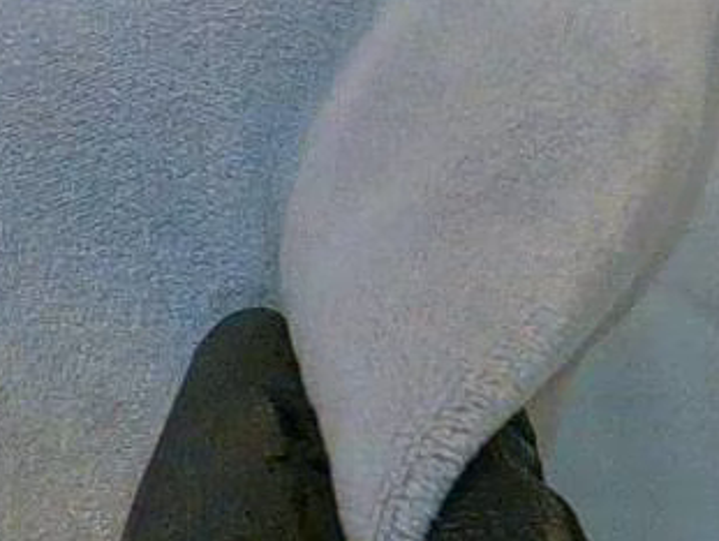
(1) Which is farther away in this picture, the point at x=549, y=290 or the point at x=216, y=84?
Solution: The point at x=216, y=84 is more distant.
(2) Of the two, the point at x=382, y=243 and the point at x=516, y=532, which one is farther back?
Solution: Looks like the point at x=382, y=243.
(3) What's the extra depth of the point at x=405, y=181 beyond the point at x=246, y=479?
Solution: It's 2.2 cm deeper.
